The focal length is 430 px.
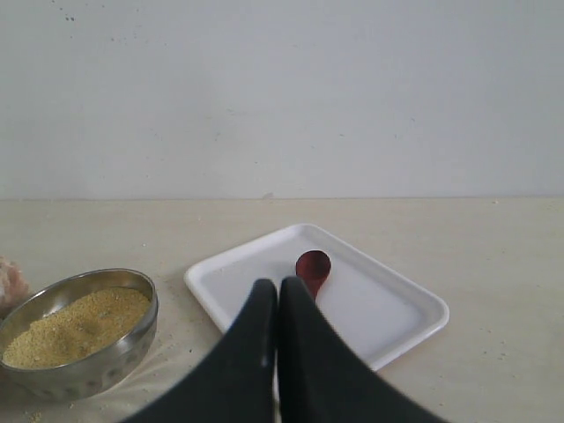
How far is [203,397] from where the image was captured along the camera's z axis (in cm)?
6.5

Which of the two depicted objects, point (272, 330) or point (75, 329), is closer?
point (272, 330)

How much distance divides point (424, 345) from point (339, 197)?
0.338 meters

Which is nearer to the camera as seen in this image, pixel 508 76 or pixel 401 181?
pixel 508 76

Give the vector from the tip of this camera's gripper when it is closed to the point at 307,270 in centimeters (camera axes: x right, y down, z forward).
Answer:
(3.3, 5.8, 38.3)

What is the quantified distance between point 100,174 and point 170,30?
306 mm

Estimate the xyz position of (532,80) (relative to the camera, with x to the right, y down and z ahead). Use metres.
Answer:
(0.325, -0.145, 0.564)

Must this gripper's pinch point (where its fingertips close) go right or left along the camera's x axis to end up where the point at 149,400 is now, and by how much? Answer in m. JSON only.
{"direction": "left", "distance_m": 0.111}

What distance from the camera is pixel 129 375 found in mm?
404

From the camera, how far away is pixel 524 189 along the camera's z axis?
24.86 inches

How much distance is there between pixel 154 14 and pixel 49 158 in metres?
0.352

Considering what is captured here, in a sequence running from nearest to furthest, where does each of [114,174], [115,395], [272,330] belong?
[272,330] < [115,395] < [114,174]

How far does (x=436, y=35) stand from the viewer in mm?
565

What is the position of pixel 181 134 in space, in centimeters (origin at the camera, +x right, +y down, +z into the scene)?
(-16.4, -9.8, 72.0)

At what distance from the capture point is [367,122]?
0.640 meters

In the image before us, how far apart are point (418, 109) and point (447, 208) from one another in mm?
149

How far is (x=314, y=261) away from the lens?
512mm

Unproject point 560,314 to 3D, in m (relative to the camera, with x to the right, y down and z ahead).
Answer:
(0.265, 0.114, 0.415)

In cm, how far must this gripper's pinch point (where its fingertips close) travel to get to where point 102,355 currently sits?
28.3

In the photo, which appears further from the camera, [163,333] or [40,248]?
[40,248]

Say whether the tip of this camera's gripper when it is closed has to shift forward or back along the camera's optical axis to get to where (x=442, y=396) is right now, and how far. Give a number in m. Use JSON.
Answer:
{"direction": "forward", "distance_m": 0.227}

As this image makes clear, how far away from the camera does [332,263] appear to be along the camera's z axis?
1.758 feet

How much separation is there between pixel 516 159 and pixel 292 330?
62.5cm

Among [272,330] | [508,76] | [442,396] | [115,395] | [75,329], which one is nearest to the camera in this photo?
[272,330]

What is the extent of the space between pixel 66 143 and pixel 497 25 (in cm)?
70.1

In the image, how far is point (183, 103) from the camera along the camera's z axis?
0.694 metres

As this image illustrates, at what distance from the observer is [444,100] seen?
1.970 feet
